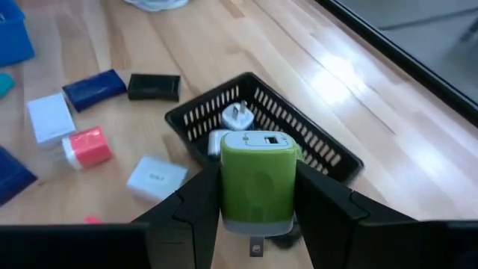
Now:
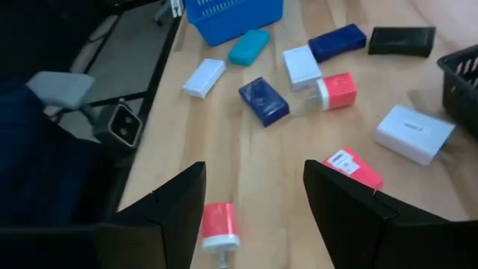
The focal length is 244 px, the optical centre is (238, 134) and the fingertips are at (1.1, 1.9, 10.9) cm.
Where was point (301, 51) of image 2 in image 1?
[51, 101]
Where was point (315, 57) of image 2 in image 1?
[71, 107]
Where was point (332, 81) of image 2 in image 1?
[78, 139]
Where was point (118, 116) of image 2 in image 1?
out of view
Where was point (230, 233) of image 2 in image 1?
out of view
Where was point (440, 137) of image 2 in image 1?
[175, 184]
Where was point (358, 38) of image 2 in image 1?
[116, 85]
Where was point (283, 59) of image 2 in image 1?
[28, 112]
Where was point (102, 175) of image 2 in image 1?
out of view
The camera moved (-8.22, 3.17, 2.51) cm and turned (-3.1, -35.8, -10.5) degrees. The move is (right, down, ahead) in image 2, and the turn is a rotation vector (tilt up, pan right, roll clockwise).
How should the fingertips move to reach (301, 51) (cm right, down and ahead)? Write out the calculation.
In image 1: (51, 101)
Lens distortion: small
Corrected for the turn = (51, 101) rotated by (3.1, 35.8, 10.5) degrees = (237, 81)
Shift in x = 237 - 301 = -64 px
Pixels from centre = 237 - 238 = -1 px
Depth = (focal length × move right - pixels from centre × move ahead) / shift = (244 × (-8.22) - (-1) × 2.51) / (-64) = (-2005.68 - (-2.51)) / (-64) = -2003.17 / (-64) = 31.3 cm
Right of the camera ≈ 8.2 cm
Down from the camera ≈ -10.8 cm
From the fingertips = (right, down, depth) - fingertips = (8.2, -10.8, 31.3) - (1.1, 1.9, 10.9) = (7.1, -12.7, 20.4) cm
Would closing now pinch that exact spot? no
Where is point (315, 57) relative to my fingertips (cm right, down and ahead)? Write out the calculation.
In image 1: (71, 107)
Lens distortion: small
Corrected for the turn = (71, 107) rotated by (3.1, 35.8, 10.5) degrees = (250, 87)
Shift in x = 250 - 315 = -65 px
Pixels from centre = 250 - 238 = 12 px
Depth = (focal length × move right - pixels from centre × move ahead) / shift = (244 × (-8.22) - 12 × 2.51) / (-65) = (-2005.68 - 30.12) / (-65) = -2035.8 / (-65) = 31.3 cm
Right of the camera = (x - centre x) × depth / focal length = (315 - 238) × 31.3 / 244 = 9.9 cm
Down from the camera = (y - centre y) × depth / focal length = (57 - 134) × 31.3 / 244 = -9.9 cm
From the fingertips = (right, down, depth) - fingertips = (9.9, -9.9, 31.3) - (1.1, 1.9, 10.9) = (8.8, -11.8, 20.4) cm
Would closing now pinch that exact spot? no
